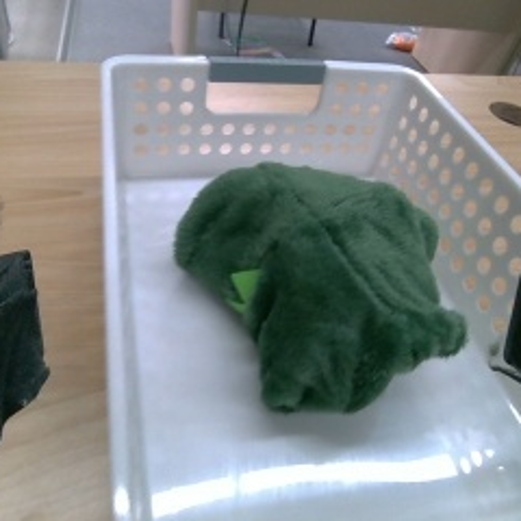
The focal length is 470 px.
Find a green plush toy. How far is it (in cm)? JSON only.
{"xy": [309, 242], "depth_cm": 20.9}
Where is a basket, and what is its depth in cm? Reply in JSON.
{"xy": [231, 463], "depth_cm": 20.8}
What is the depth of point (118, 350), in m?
0.147
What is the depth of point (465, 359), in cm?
26.1
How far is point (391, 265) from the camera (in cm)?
20.5
